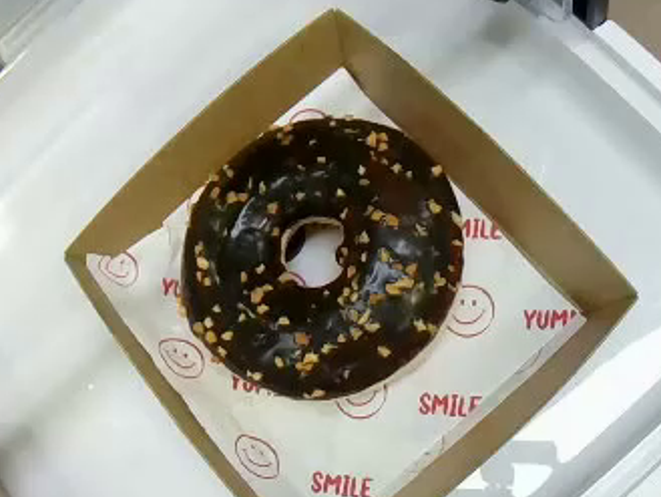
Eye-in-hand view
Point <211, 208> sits 23.3 centimeters from the camera.
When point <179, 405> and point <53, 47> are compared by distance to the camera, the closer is point <179, 405>.
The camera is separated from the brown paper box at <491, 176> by 22.8 centimeters.
